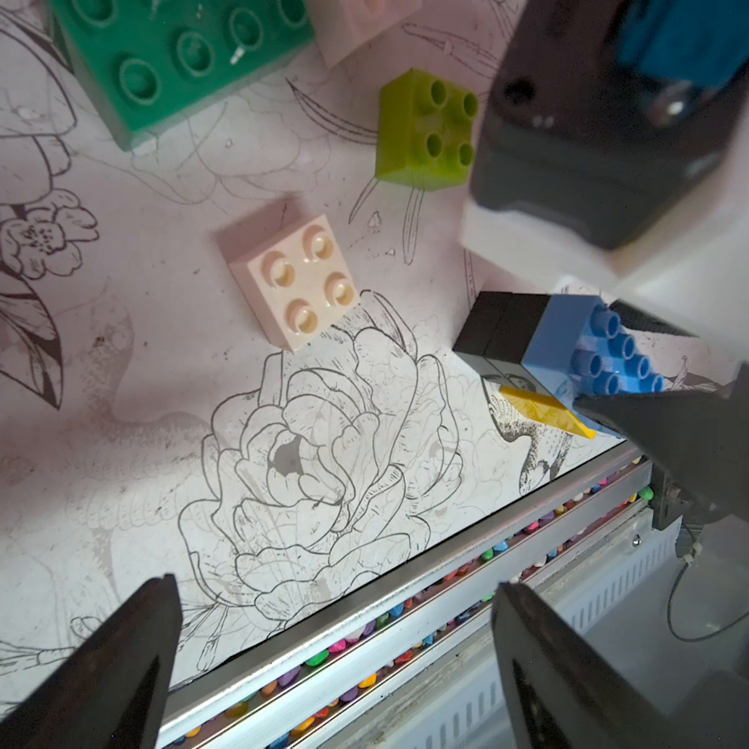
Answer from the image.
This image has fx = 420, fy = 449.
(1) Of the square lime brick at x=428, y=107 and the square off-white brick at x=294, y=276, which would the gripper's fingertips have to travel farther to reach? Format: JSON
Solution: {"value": "square lime brick"}
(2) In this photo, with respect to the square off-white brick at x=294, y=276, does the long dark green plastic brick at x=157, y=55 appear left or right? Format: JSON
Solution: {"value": "left"}
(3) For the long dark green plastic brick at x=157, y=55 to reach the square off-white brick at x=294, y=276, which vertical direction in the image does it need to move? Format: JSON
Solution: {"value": "down"}
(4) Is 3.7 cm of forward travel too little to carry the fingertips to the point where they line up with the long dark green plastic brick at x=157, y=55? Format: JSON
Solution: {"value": true}
